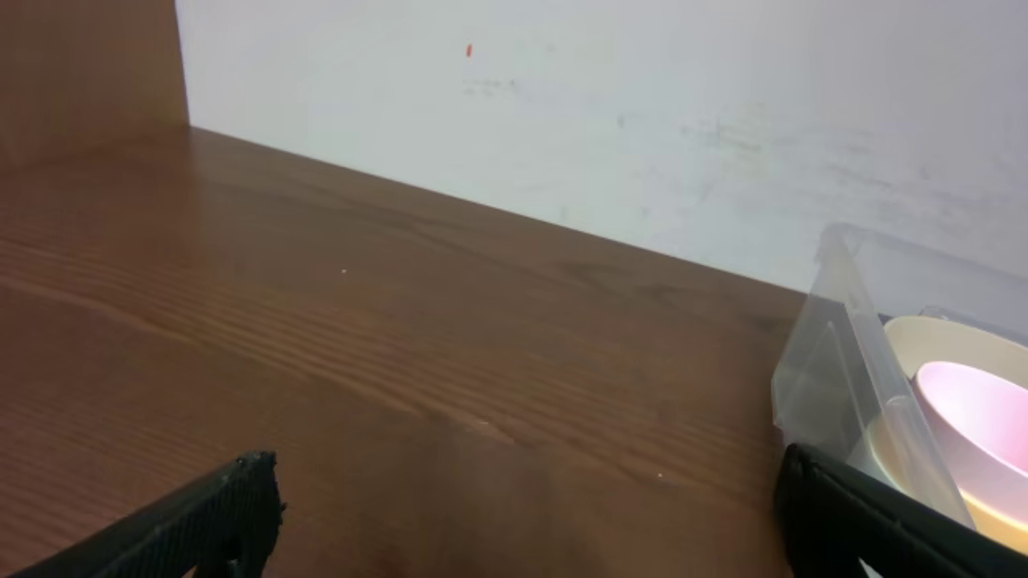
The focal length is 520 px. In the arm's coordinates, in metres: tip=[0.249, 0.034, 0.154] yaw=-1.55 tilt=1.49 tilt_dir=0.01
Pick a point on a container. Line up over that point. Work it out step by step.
Container: at (828, 362)
Spot straight below the gripper: below the image
Error right in the image ≈ 0.217 m
Error up in the image ≈ 0.191 m
Image right, in the arm's axes = (cos(yaw), sin(yaw)) = (cos(-1.55), sin(-1.55)) = (0.021, -1.000)
Image up, in the arm's axes = (-sin(yaw), cos(yaw)) = (1.000, 0.021)
Move = error right × image right + error up × image up = 0.217 × (0.021, -1.000) + 0.191 × (1.000, 0.021) = (0.196, -0.213) m
Target = tip + move = (0.249, 0.034) + (0.196, -0.213) = (0.445, -0.179) m
Length of the move = √(0.196² + (-0.213)²) = 0.289 m
Lined up before the move (within 0.02 m)? 0.289 ≥ 0.02, so no
